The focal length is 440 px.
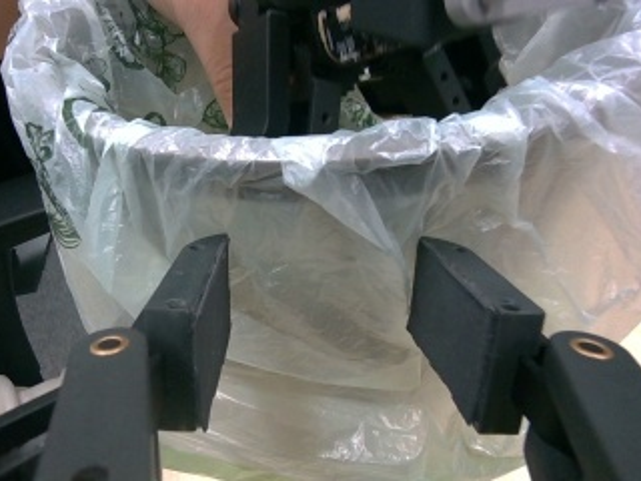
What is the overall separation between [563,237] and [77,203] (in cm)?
13.8

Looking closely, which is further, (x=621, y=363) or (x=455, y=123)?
(x=455, y=123)

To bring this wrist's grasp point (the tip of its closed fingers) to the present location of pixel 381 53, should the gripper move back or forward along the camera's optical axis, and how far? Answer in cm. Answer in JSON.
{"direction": "forward", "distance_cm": 2.8}

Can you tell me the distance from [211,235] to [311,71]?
64mm

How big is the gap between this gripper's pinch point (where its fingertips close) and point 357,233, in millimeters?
21

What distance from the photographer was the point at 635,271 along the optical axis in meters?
0.13

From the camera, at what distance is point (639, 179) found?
4.39 inches

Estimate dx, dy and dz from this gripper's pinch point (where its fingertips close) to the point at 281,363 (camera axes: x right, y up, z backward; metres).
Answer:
(-0.011, -0.029, -0.013)

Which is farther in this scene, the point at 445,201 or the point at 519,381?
the point at 445,201

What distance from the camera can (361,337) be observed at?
0.403ft

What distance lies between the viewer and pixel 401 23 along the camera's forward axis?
135mm

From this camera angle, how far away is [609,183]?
4.42 inches

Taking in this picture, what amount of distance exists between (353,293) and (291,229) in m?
0.03

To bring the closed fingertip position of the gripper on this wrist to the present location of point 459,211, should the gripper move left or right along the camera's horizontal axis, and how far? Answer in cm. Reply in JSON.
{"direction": "right", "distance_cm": 3.5}

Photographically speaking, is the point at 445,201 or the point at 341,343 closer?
the point at 445,201

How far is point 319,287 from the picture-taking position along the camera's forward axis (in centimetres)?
11.3

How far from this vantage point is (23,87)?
0.13m

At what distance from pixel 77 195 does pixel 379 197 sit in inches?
3.46

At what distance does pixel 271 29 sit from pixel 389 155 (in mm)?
60

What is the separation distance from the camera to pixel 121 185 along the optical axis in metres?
0.11

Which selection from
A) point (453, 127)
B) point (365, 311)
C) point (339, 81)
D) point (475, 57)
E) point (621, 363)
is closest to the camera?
point (621, 363)

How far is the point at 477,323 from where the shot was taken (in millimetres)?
77

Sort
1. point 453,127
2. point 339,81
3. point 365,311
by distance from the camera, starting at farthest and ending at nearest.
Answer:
point 339,81 > point 365,311 > point 453,127

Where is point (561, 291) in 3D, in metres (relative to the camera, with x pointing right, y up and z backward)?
(0.069, -0.015, -0.132)

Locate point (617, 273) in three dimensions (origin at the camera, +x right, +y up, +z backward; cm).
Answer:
(8.6, -1.0, -13.3)

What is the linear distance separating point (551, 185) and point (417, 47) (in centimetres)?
6.2

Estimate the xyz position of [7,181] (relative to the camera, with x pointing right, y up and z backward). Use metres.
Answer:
(-0.312, 0.059, -0.406)
